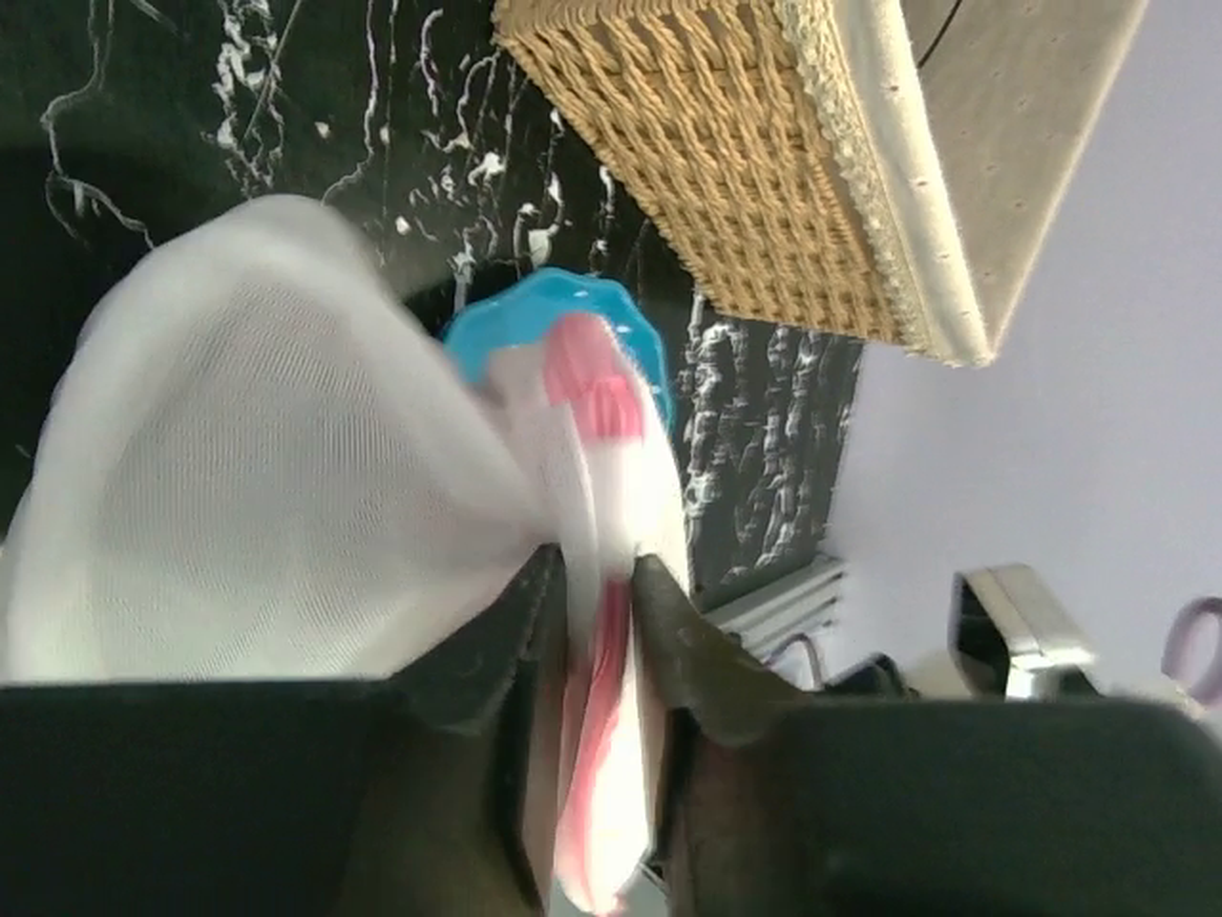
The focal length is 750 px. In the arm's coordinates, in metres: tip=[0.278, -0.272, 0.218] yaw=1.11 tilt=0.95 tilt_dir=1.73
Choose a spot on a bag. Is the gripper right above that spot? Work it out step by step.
Bag: pixel (249, 476)
Where the gripper would land: (195, 380)
Offset right in the image ≈ -0.027 m (as if seen from straight overhead; perspective puts the point's pixel right of the landing spot)
Offset up in the image ≈ -0.002 m
Image right, in the arm's axes = (cos(yaw), sin(yaw)) = (cos(1.11), sin(1.11)) = (0.445, 0.896)
Image up, in the arm's axes = (-sin(yaw), cos(yaw)) = (-0.896, 0.445)
Move = offset right × image right + offset up × image up = -0.027 × (0.445, 0.896) + (-0.002) × (-0.896, 0.445) = (-0.010, -0.025) m
Goal = tip + move = (0.278, -0.272) + (-0.010, -0.025) = (0.268, -0.297) m
Distance to move = √((-0.010)² + (-0.025)²) = 0.027 m
Lined up (within 0.02 m)? 0.027 ≥ 0.02, so no
